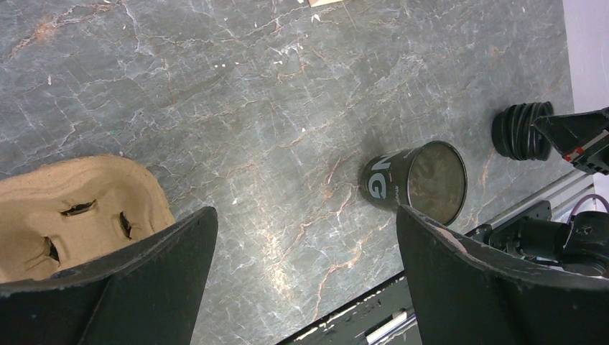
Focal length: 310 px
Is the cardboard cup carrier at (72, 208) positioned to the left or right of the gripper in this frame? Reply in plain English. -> Relative to my fingers, the cardboard cup carrier at (72, 208) is on my left.
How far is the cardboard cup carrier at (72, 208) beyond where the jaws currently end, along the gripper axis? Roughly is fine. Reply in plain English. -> In the gripper's forward direction, the gap from the tips to the cardboard cup carrier at (72, 208) measures 4 cm.
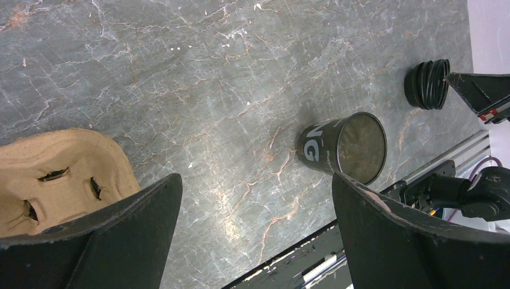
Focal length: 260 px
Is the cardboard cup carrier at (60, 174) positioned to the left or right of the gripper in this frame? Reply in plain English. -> Relative to my fingers, the cardboard cup carrier at (60, 174) is on my left.
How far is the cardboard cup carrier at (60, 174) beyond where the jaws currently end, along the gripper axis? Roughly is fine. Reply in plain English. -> In the gripper's forward direction, the gap from the tips to the cardboard cup carrier at (60, 174) measures 4 cm.
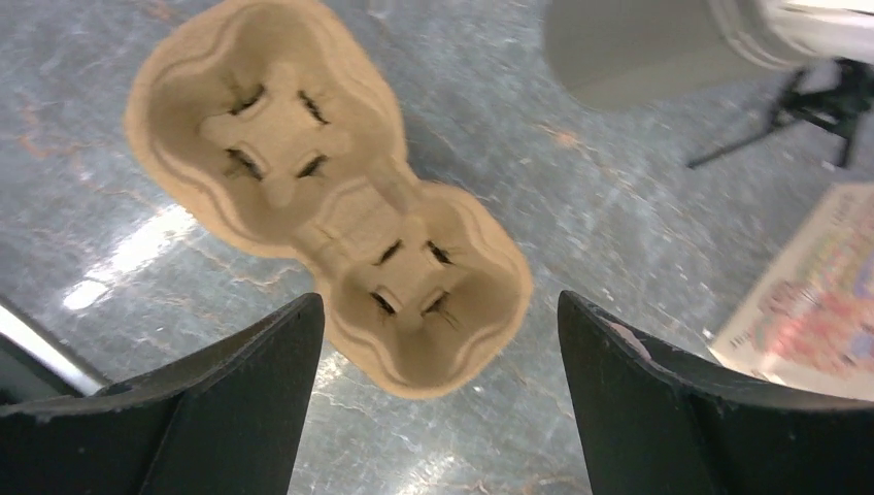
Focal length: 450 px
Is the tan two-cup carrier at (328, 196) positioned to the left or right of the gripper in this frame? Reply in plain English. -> Relative to my fingers, the tan two-cup carrier at (328, 196) is on my left.
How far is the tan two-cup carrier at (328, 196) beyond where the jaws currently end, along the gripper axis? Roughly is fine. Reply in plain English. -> In the gripper's forward direction, the gap from the tips to the tan two-cup carrier at (328, 196) measures 7 cm.
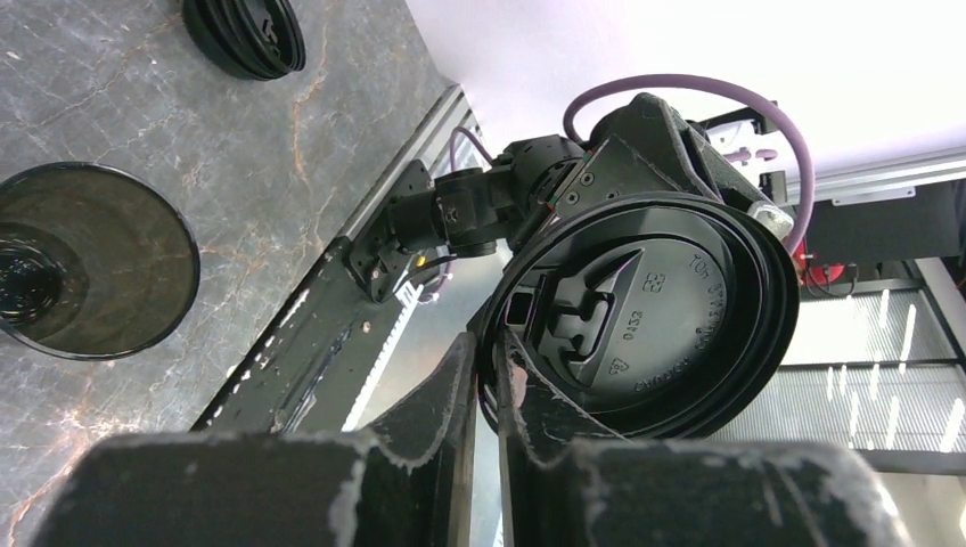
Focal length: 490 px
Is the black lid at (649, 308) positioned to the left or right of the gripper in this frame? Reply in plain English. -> Relative to my fingers, the black lid at (649, 308) is on my right.
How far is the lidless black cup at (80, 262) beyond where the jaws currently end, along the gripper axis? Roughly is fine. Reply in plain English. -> In the gripper's forward direction, the gap from the tips to the lidless black cup at (80, 262) measures 10 cm.
